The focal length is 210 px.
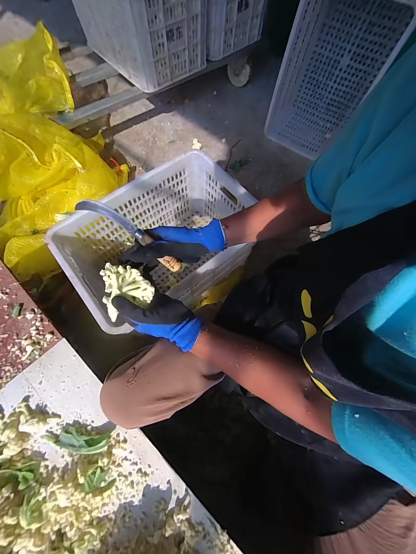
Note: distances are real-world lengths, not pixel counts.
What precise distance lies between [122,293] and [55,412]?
9.37 inches

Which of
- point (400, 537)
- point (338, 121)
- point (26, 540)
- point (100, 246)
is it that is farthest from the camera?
point (338, 121)

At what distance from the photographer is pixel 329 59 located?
89.8cm

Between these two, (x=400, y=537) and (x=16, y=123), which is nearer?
(x=400, y=537)

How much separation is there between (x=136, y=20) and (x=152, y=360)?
3.383ft

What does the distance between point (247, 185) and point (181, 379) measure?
3.054 ft

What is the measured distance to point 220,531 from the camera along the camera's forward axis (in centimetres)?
30.7

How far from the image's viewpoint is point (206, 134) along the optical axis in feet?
3.571

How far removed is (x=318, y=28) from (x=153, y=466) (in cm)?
146.1

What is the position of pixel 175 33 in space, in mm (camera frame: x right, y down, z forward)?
(-117, -893, 753)

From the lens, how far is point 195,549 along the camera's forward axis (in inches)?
11.75

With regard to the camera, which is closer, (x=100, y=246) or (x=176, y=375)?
(x=176, y=375)

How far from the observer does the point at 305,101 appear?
3.426 feet

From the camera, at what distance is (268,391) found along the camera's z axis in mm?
266

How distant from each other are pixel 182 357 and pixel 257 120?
4.105ft

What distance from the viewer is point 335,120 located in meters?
1.051

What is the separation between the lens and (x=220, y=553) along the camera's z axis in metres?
0.300

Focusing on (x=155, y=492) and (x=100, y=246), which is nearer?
(x=155, y=492)

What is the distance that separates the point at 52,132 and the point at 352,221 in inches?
41.70

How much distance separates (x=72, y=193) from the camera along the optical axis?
2.658 ft

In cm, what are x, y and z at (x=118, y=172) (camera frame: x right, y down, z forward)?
(-39.6, -46.0, 90.6)

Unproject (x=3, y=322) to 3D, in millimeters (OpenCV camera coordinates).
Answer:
(-409, 91, 411)

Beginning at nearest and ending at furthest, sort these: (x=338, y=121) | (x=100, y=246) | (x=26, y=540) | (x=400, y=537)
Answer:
1. (x=400, y=537)
2. (x=26, y=540)
3. (x=100, y=246)
4. (x=338, y=121)
